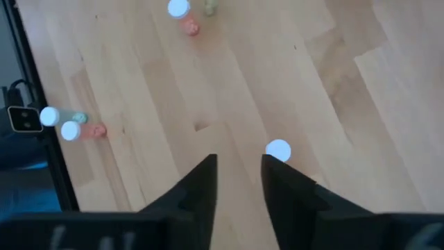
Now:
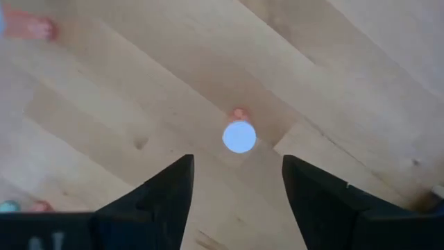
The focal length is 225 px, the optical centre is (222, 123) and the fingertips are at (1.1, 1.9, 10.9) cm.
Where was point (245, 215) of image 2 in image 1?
[239, 223]
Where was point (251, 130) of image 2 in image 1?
[289, 149]
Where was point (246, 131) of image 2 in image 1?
[286, 146]
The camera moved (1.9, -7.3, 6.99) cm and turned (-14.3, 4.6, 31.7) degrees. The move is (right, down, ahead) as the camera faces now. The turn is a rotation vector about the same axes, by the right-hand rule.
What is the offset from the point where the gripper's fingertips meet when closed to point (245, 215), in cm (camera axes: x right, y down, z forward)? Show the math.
Same point in image 1: (239, 223)
Lens distortion: small
Without the rotation = (239, 223) rotated by (14.3, -4.6, -31.7) degrees = (253, 146)
Shift in y = 146 - 215 = -69 px
Pixels from centre = 146 - 123 = 23 px
Depth = (focal length * move down - pixels from centre * move ahead) / shift = (225 * (-7.3) - 23 * 6.99) / (-69) = (-1642.5 - 160.77) / (-69) = -1803.27 / (-69) = 26.1 cm
Right of the camera = (x - centre x) * depth / focal length = (245 - 222) * 26.1 / 225 = 2.7 cm
Down from the camera = (y - centre y) * depth / focal length = (215 - 123) * 26.1 / 225 = 10.7 cm
From the fingertips = (right, down, depth) - fingertips = (2.7, 10.7, 26.1) - (1.1, 1.9, 10.9) = (1.6, 8.8, 15.2) cm
Would the fingertips close on that exact spot? no
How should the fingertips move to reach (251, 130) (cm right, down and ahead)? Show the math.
Same point in image 1: (289, 149)
Lens distortion: small
Without the rotation = (289, 149) rotated by (14.3, -4.6, -31.7) degrees = (260, 61)
Shift in y = 61 - 130 = -69 px
Pixels from centre = 61 - 123 = -62 px
Depth = (focal length * move down - pixels from centre * move ahead) / shift = (225 * (-7.3) - (-62) * 6.99) / (-69) = (-1642.5 - (-433.38)) / (-69) = -1209.12 / (-69) = 17.5 cm
Right of the camera = (x - centre x) * depth / focal length = (251 - 222) * 17.5 / 225 = 2.3 cm
Down from the camera = (y - centre y) * depth / focal length = (130 - 123) * 17.5 / 225 = 0.5 cm
From the fingertips = (right, down, depth) - fingertips = (2.3, 0.5, 17.5) - (1.1, 1.9, 10.9) = (1.2, -1.4, 6.6) cm
Would the fingertips close on that exact spot? no
